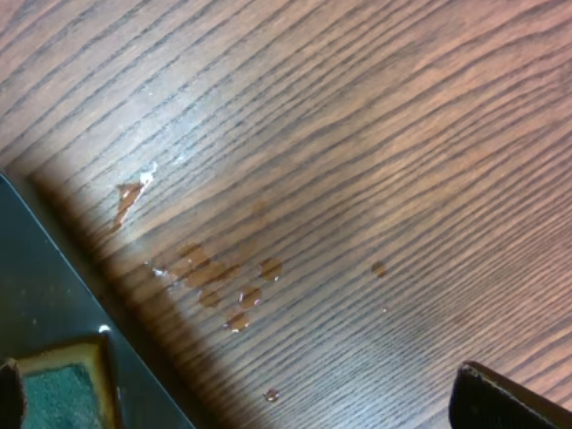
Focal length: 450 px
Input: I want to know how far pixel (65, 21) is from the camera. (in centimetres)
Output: about 19.3 centimetres
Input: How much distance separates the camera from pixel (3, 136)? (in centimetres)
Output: about 19.5 centimetres
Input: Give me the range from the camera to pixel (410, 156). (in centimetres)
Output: about 22.4 centimetres
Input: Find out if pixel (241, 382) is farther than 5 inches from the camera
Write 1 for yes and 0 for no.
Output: 1
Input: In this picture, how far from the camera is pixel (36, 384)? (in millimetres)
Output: about 188 millimetres
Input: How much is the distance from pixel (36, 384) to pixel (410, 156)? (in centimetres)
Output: about 20.5 centimetres
